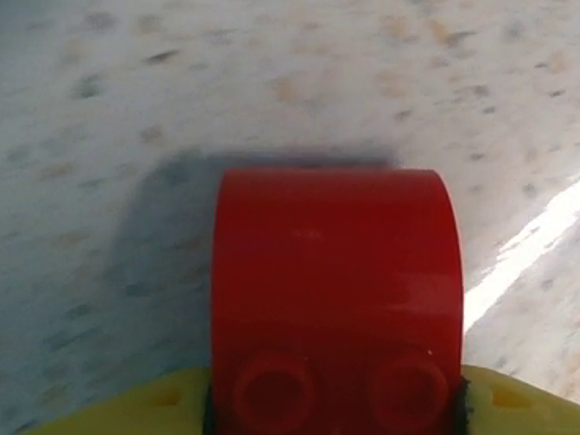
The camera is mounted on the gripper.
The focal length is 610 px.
point (x=403, y=237) depth estimate: 8 cm.
point (x=249, y=215) range from camera: 8 cm.
point (x=403, y=237) to point (x=13, y=99) straight line: 6 cm.
further back: point (x=49, y=175) or point (x=393, y=327): Point (x=49, y=175).
